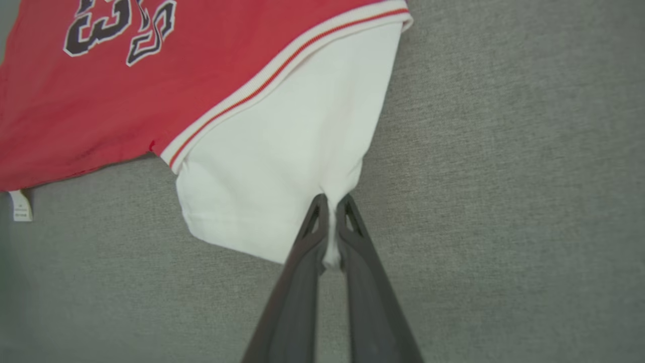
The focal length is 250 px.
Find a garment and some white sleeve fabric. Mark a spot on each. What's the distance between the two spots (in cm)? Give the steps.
Garment: at (159, 66), depth ≈ 17.1 cm
White sleeve fabric: at (280, 154), depth ≈ 12.9 cm
Difference across the image ≈ 11.4 cm
Depth difference = 17.1 - 12.9 = 4.2 cm
Total distance = √(difference across the image² + depth difference²) = √(11.4² + 4.2²) = 12.1 cm
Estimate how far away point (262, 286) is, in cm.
15.4
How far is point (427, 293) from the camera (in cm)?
13.1
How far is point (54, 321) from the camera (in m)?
0.204
